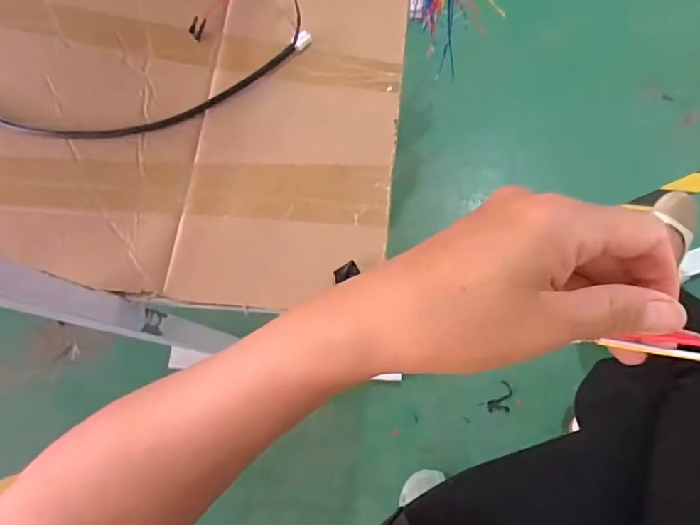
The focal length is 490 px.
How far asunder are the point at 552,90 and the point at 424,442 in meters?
0.796

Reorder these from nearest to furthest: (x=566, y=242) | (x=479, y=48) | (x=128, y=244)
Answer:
(x=566, y=242) < (x=128, y=244) < (x=479, y=48)

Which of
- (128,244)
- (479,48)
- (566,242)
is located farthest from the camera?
(479,48)

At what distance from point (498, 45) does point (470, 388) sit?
72.1 centimetres

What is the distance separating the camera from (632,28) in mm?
978

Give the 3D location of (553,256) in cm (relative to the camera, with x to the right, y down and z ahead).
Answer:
(7.3, -0.2, 17.2)

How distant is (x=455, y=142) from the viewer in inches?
41.70

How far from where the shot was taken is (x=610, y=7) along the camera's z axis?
0.979m

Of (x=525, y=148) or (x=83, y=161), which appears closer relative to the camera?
(x=83, y=161)

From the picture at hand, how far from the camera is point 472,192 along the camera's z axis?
1065 mm

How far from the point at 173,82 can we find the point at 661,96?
3.250 ft

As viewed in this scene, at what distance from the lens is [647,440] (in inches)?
18.04

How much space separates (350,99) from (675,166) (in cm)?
88.5

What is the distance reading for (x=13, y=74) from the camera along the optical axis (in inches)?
21.34

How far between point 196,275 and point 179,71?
228mm

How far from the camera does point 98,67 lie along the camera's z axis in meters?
0.537

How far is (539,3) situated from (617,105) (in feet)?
0.911

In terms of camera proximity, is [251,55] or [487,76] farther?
[487,76]

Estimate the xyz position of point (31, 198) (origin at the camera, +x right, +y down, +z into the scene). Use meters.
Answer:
(-0.307, -0.063, 0.496)

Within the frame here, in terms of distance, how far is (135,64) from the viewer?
1.757 ft

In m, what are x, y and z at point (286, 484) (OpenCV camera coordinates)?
(-0.119, 0.421, 0.956)

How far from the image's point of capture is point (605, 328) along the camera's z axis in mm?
182

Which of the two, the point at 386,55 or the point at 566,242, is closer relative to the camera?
the point at 566,242
